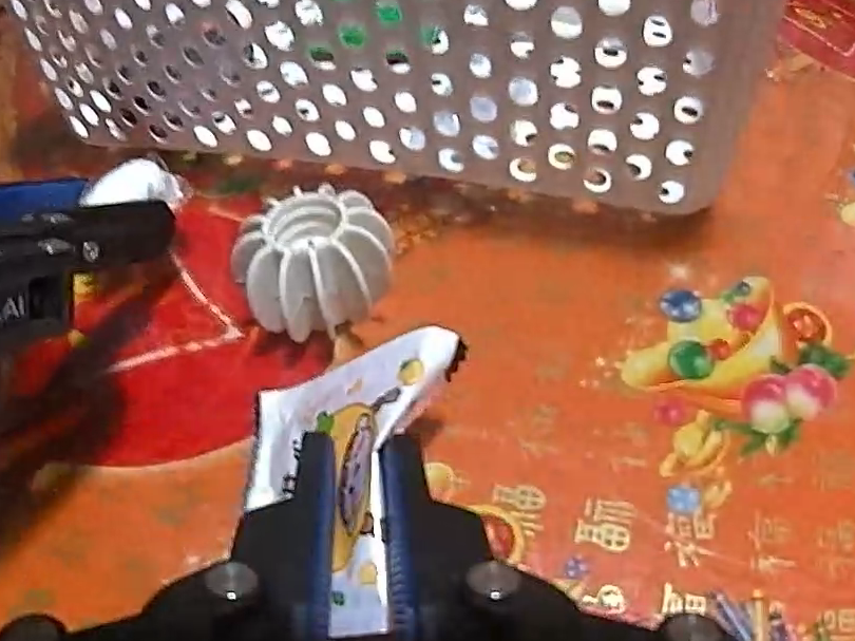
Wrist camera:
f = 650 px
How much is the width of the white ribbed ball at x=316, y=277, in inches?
Somewhere near 1.7in.
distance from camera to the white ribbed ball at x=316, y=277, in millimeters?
That's 158mm.
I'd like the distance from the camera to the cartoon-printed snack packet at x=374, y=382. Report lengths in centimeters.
It's about 14.7cm away.
